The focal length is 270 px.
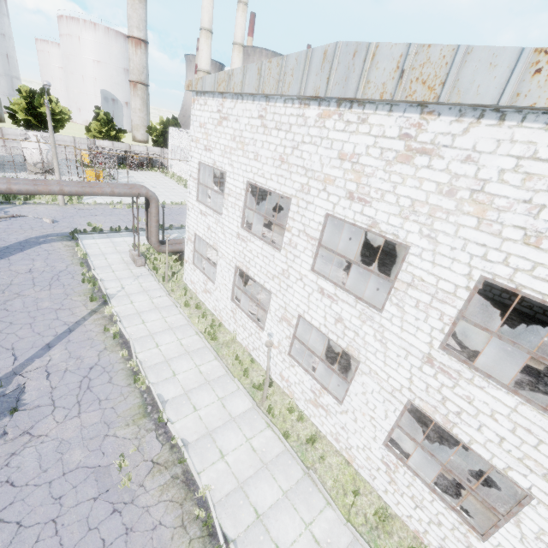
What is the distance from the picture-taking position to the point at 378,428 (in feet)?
28.3

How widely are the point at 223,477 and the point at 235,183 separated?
1112 cm

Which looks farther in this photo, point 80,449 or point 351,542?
point 80,449

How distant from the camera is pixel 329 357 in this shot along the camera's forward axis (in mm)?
13914

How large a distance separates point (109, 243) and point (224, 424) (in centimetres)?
1781

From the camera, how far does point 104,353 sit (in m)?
12.0

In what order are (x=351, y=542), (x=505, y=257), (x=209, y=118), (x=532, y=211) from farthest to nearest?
1. (x=209, y=118)
2. (x=351, y=542)
3. (x=505, y=257)
4. (x=532, y=211)

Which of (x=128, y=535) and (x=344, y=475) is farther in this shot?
(x=344, y=475)

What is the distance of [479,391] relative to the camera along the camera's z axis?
20.8 ft

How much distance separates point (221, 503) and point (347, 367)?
7795 mm

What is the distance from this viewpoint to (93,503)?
7496mm

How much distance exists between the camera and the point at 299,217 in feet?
31.9

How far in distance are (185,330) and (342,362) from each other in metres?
8.18

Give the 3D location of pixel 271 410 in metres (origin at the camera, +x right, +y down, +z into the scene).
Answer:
(-0.12, 5.43, 10.89)

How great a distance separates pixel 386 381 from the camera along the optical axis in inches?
321

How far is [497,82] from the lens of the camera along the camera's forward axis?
16.7 ft

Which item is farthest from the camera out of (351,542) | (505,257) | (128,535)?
(351,542)

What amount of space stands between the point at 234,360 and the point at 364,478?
21.8ft

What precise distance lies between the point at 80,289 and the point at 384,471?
17053 mm

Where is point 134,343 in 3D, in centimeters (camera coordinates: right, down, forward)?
(-653, 327, 1285)

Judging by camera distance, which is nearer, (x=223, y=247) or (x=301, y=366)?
(x=301, y=366)

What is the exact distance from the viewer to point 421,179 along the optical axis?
21.5ft

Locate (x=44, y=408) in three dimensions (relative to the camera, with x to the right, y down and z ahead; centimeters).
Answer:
(-792, 466, 947)
